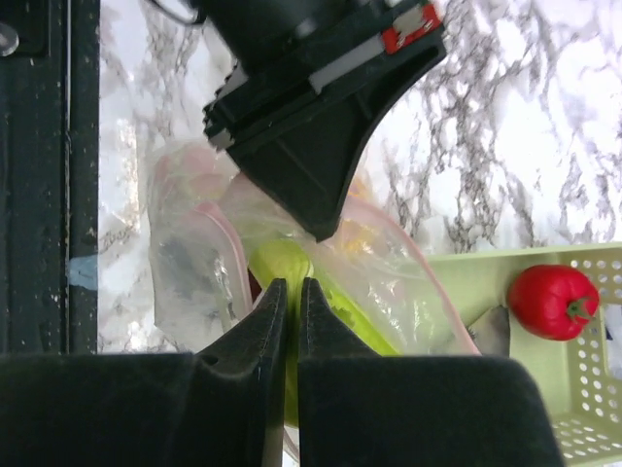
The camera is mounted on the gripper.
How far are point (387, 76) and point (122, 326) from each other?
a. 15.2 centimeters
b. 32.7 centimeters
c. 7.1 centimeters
b
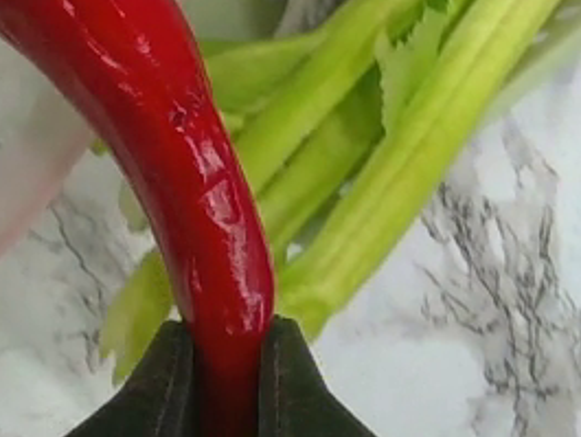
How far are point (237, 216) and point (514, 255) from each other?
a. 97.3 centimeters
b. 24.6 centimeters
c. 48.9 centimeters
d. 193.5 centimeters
b
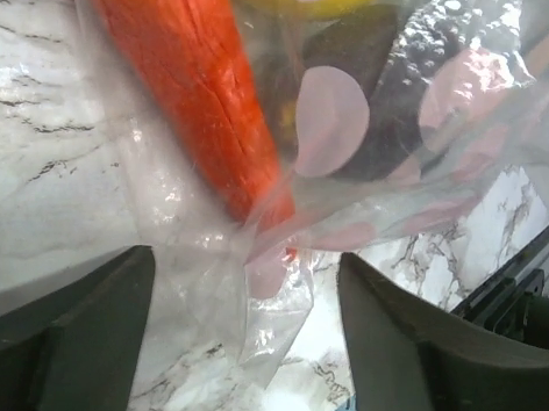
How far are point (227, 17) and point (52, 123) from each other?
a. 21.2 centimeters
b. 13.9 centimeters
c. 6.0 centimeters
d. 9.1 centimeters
c
